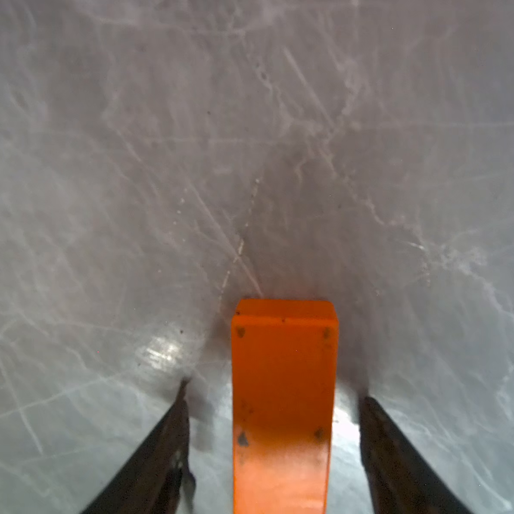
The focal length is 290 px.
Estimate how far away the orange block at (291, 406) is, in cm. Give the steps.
True size ≈ 2.8 cm
Opposite edges: (233, 406), (333, 406)
Size in the image = 333 - 233 = 100 px
Distance from the camera = focal length · true size / size in the image = 290 · 2.8 / 100 = 8.1 cm
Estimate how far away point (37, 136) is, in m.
0.082
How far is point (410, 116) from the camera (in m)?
0.076
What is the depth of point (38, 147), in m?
0.083
